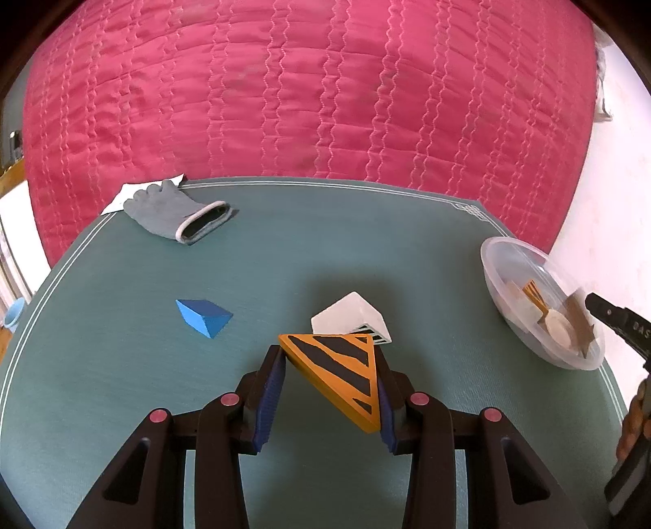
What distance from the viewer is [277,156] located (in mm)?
399

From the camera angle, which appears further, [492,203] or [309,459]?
[492,203]

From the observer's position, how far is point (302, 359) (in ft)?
0.324

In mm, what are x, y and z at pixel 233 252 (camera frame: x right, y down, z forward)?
(-96, -34, 244)

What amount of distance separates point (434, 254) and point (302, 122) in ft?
1.017

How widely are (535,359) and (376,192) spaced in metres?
0.356

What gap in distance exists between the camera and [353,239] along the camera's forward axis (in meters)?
0.286

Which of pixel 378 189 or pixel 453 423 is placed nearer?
pixel 453 423

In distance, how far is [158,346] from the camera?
0.504ft

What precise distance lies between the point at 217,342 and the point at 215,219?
0.168m

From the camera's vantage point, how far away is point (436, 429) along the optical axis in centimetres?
6.1

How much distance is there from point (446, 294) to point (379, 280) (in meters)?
0.072

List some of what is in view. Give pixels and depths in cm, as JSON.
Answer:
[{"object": "grey work glove", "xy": [175, 212], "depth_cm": 26.7}, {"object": "green table mat", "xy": [121, 366], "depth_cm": 13.3}, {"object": "white striped block", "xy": [351, 320], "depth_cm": 16.7}, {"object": "blue wedge block", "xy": [203, 318], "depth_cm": 15.1}, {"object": "quilted pink bedspread", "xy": [305, 89], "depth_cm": 32.7}]

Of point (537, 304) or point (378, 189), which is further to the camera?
point (378, 189)

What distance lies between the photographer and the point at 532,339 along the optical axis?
0.171 metres

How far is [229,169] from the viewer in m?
0.396

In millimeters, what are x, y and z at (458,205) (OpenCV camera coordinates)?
(271, -166, 447)

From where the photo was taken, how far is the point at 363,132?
1.282ft
